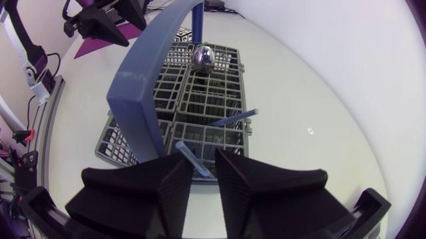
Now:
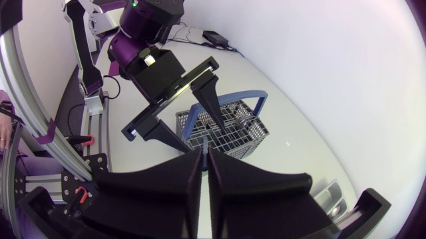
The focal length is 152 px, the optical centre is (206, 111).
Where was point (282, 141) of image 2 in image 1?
[302, 127]
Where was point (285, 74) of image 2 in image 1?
[299, 31]
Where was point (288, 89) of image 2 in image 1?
[305, 51]
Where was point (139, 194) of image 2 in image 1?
on the gripper
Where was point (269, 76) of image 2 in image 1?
[279, 37]
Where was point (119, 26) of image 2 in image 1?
out of view
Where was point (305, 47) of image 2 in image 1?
out of view
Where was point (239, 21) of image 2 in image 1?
out of view
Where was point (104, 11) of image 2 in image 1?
out of view
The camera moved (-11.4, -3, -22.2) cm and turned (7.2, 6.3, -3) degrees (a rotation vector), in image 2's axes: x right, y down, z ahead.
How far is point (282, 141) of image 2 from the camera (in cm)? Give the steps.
Match in image 1: (302, 127)
Lens distortion: too large to triangulate
Depth: about 54.2 cm
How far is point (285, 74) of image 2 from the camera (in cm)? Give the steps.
Match in image 1: (299, 31)
Lens distortion: too large to triangulate
Depth: about 77.4 cm
